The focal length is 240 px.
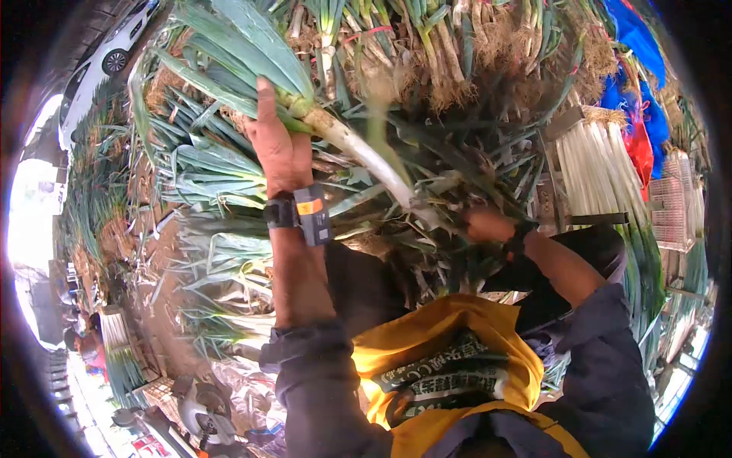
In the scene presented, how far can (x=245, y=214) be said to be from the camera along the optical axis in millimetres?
706

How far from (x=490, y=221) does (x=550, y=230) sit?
1.750 ft

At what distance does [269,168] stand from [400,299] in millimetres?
564

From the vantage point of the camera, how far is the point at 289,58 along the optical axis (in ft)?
0.754

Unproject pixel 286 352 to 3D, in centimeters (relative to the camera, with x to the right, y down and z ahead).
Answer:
(-9.4, 14.7, 23.6)

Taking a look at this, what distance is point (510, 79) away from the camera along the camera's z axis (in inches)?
23.60

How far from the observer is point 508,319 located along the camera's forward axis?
351mm

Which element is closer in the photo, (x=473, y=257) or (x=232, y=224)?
(x=473, y=257)

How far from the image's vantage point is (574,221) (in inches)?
18.37

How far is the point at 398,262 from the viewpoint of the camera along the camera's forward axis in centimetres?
71.0

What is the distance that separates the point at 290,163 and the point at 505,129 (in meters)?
0.808

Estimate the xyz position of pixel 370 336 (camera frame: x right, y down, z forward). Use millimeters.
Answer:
(6, 181, 362)

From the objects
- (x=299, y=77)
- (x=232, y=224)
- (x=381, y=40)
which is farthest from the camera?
(x=232, y=224)

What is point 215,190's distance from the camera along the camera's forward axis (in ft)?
2.093

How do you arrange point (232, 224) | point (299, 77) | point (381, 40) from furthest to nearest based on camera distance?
point (232, 224), point (381, 40), point (299, 77)

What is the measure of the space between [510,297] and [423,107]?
726 millimetres

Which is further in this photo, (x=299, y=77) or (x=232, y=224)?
(x=232, y=224)

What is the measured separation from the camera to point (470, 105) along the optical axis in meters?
0.594

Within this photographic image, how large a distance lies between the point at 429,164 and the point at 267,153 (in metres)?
0.498

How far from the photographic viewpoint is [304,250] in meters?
0.292

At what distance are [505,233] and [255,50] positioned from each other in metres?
0.504

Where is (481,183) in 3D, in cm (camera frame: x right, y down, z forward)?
(33.7, -13.0, 62.9)
